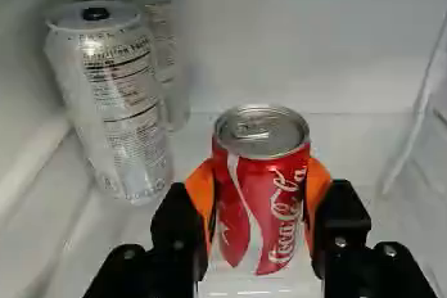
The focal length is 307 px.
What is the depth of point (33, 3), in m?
0.19
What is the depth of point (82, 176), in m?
0.26
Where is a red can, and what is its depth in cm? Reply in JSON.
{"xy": [261, 203], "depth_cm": 17.2}
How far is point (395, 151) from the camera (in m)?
0.45
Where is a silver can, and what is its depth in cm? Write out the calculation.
Location: (116, 107)
Opposite edges: (72, 117), (159, 83)
Size in the image = √((159 − 72)² + (117 − 83)²) = 93 px
Actual size ≈ 6.1 cm
Distance = focal length × actual size / size in the image = 307 × 6.1 / 93 = 20.1 cm
